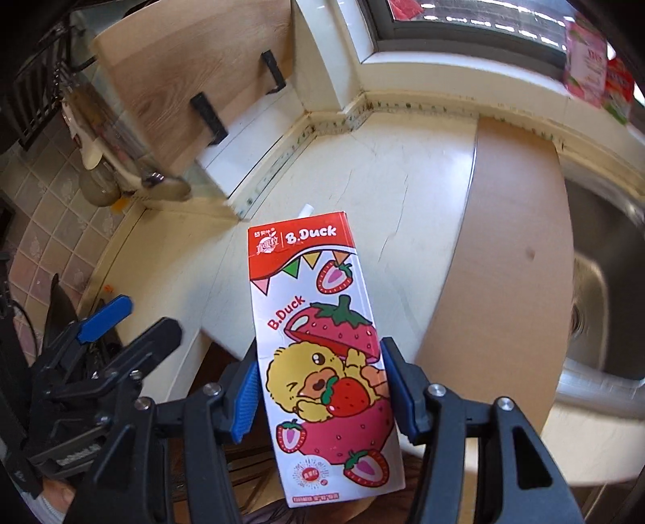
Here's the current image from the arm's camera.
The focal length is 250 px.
Estimate how far from the lens the point at (352,167) is.
[A] 51.2 centimetres [B] 72.1 centimetres [C] 36.4 centimetres

C

Compute the depth of the point at (386,332) in camera coordinates.
[A] 23.6 centimetres [B] 44.6 centimetres

A

What distance separates the point at (213,114) from the camera?
[A] 7.5 centimetres [B] 13.3 centimetres [C] 23.5 centimetres

C

the camera and the point at (256,389) less than 3.7 centimetres apart?
[A] Yes [B] No

B

Camera distance of the point at (307,487)?
[A] 12.5 centimetres [B] 6.8 centimetres

B

Estimate the camera's range to the point at (427,162).
[A] 63.7 centimetres [B] 16.2 centimetres [C] 32.1 centimetres

C

How far away does the point at (177,371) sit from the point where this was shot?
[A] 4.4 centimetres [B] 30.0 centimetres [C] 15.8 centimetres [D] 8.3 centimetres

B

